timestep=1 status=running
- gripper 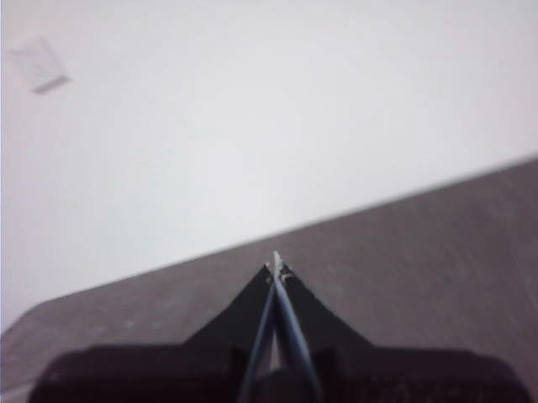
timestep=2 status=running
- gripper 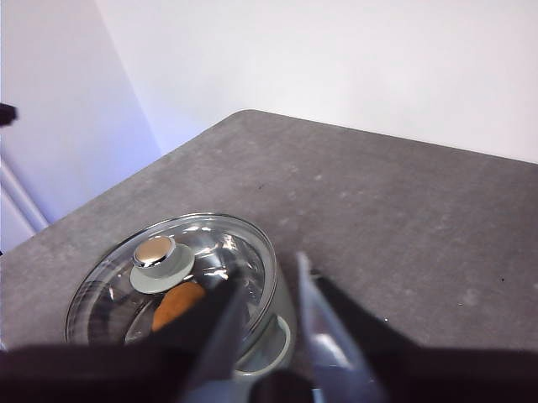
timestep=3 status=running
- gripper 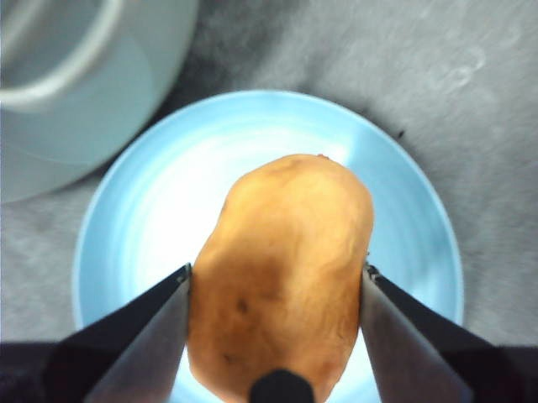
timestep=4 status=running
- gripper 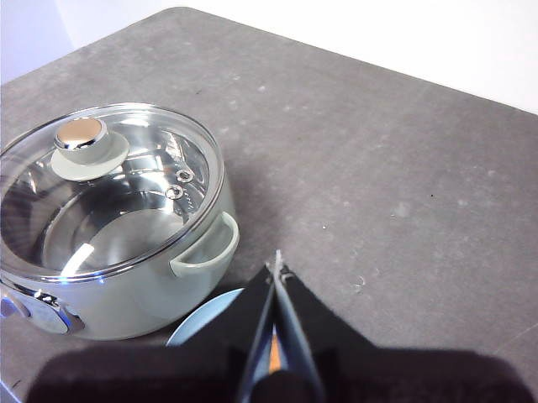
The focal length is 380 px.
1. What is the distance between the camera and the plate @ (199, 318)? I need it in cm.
around 40.1 cm
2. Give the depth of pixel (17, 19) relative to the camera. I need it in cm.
around 124.8 cm
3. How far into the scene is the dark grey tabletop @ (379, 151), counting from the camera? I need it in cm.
around 59.9 cm
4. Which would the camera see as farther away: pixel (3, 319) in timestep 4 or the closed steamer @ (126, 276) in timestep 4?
pixel (3, 319) in timestep 4
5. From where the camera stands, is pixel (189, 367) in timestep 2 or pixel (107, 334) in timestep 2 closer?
pixel (189, 367) in timestep 2
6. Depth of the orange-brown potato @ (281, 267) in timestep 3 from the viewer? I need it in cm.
around 10.9 cm
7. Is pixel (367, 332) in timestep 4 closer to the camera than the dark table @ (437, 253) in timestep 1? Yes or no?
yes
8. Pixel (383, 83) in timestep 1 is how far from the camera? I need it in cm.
around 73.5 cm
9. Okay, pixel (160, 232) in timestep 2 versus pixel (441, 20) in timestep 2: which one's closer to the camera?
pixel (160, 232) in timestep 2
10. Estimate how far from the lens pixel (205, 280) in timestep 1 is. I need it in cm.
around 80.6 cm
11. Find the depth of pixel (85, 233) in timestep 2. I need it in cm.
around 77.0 cm
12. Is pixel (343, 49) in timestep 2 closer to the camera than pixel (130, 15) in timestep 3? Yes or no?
no
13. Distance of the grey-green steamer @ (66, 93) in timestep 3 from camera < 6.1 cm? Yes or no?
no
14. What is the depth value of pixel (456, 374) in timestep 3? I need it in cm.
around 7.4 cm
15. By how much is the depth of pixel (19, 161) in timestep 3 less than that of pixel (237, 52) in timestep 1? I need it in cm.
57.0 cm
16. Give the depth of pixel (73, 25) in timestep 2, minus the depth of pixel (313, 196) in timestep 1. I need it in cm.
42.5 cm
